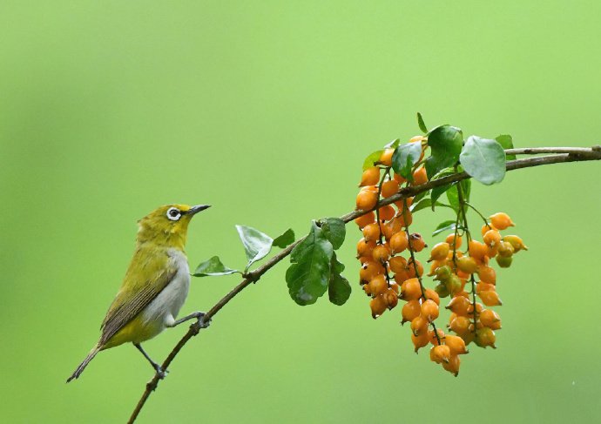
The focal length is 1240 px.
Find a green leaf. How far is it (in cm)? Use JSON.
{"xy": [310, 267], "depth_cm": 54.9}
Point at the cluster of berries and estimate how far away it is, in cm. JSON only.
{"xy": [444, 267], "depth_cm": 55.4}
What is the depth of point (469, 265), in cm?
55.4
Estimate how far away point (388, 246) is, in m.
0.555
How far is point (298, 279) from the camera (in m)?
0.549
